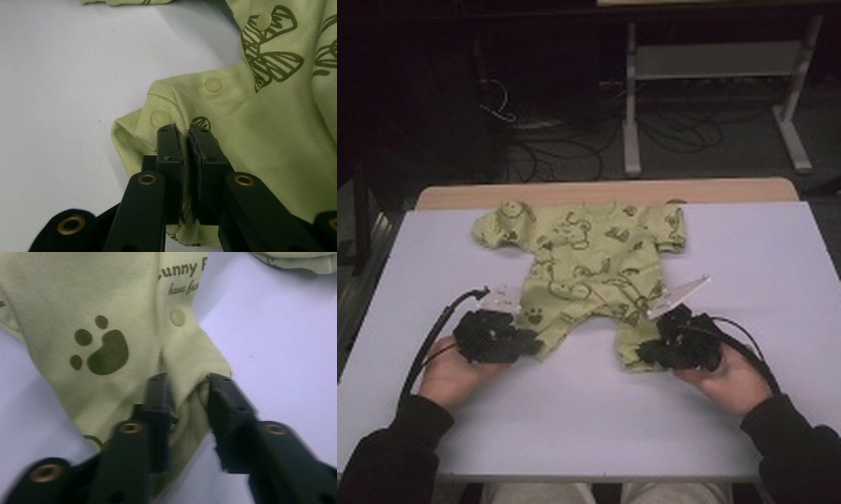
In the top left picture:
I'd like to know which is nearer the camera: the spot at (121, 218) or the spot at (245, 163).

the spot at (121, 218)

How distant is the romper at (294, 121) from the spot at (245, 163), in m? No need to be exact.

~0.03 m

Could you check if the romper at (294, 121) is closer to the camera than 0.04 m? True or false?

false

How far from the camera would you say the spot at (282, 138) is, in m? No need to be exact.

~0.10 m

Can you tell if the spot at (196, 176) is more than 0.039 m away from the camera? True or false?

true

